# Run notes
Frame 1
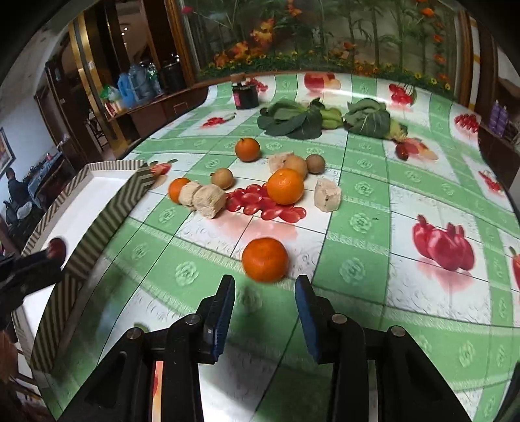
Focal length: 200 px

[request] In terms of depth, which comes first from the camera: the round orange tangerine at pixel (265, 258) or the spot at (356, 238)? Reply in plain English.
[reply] The round orange tangerine at pixel (265, 258) is closer.
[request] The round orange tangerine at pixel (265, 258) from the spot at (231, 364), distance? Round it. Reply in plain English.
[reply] It comes to 0.08 metres.
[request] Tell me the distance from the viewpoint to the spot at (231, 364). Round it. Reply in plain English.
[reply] The spot at (231, 364) sits about 0.11 metres away.
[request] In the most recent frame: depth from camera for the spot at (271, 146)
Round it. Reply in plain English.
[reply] Estimated at 0.27 metres.
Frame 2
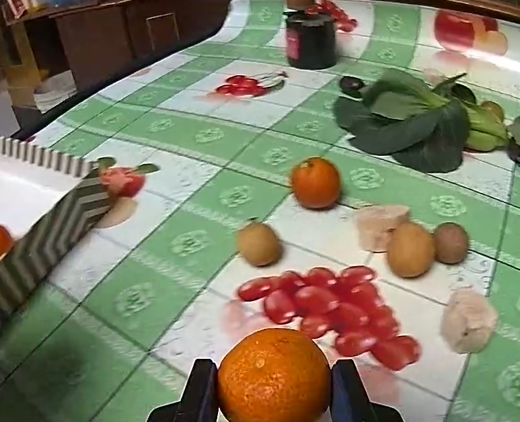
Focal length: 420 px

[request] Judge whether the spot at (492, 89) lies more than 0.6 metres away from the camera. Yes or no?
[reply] No
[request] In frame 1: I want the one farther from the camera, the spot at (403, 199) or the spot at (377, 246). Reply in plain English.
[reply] My answer is the spot at (403, 199).
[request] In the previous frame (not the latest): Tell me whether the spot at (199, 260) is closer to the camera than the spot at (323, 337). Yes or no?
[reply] No
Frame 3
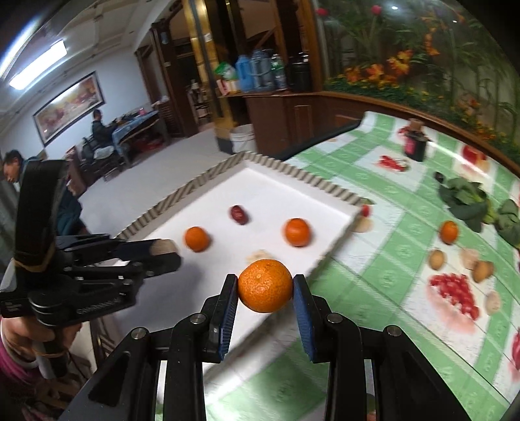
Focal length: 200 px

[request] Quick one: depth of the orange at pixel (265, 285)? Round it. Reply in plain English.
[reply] Approximately 0.11 metres.
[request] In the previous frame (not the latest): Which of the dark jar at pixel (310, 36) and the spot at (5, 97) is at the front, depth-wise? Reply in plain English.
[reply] Closer: the dark jar at pixel (310, 36)
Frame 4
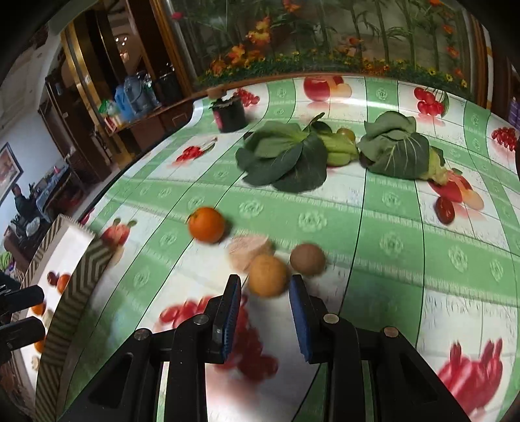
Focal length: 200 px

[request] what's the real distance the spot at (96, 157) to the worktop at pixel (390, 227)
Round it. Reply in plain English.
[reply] It comes to 4.14 metres.
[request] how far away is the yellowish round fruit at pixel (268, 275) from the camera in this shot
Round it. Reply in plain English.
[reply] About 0.12 metres from the camera.
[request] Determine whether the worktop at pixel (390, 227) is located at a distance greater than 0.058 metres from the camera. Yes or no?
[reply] Yes
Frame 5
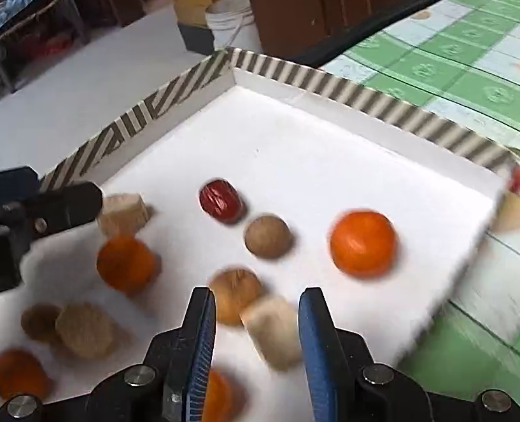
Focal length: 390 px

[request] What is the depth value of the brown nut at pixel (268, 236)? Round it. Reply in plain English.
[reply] Its depth is about 0.19 metres.
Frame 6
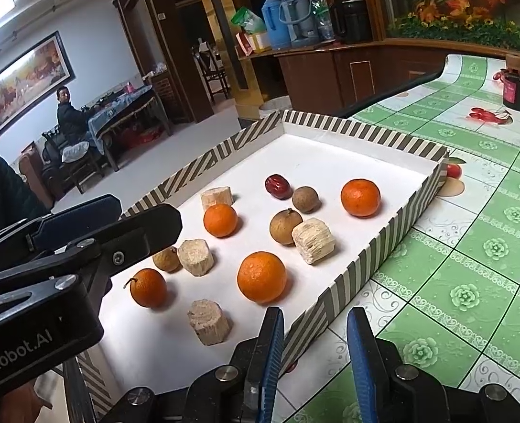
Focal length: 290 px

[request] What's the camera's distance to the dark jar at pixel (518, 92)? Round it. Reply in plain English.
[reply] That's 0.30 metres.
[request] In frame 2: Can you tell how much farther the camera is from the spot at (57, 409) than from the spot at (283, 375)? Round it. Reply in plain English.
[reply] 0.06 metres, approximately.
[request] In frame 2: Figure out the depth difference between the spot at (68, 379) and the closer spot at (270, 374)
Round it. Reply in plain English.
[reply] Depth difference is 0.08 metres.
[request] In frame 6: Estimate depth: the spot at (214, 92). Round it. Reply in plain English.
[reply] It's roughly 4.33 metres from the lens.
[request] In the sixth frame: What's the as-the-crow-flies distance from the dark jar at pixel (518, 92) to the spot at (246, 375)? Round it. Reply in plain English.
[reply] The distance is about 0.51 metres.
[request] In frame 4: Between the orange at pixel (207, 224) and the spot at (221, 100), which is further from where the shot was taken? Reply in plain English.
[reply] My answer is the spot at (221, 100).
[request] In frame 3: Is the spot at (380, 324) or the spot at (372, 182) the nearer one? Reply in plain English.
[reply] The spot at (380, 324) is the nearer one.
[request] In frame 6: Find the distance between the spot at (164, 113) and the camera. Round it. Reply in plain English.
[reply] About 3.67 metres.
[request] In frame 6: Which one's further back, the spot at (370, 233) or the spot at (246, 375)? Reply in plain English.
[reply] The spot at (370, 233), it's more distant.
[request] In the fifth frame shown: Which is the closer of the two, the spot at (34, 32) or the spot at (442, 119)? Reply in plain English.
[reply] The closer one is the spot at (442, 119).
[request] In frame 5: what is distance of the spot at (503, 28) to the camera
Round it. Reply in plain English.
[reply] That's 0.33 metres.
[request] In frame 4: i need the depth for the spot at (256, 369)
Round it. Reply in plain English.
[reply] The depth is 0.10 metres.
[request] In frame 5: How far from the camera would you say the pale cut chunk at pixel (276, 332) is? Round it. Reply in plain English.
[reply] The depth is 0.15 metres.
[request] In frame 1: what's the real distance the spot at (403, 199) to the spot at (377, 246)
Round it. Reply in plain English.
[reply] Looks like 0.08 metres.
